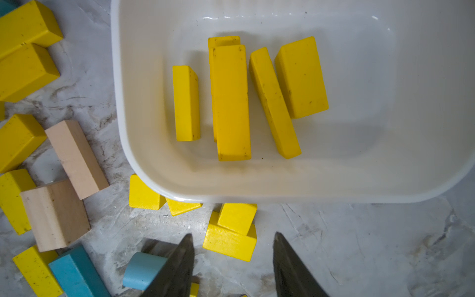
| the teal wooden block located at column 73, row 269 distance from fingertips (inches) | 8 |
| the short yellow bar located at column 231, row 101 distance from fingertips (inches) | 4 |
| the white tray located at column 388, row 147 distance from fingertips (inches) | 7 |
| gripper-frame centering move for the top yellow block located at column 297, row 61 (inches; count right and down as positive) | 2, -3 |
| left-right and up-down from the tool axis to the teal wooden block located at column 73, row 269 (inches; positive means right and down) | -7, 4 |
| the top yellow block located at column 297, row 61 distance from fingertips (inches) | 5 |
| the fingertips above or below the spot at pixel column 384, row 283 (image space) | above |
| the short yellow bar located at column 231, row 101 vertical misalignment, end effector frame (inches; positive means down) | -2 |
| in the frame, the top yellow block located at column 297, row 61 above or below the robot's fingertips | above |
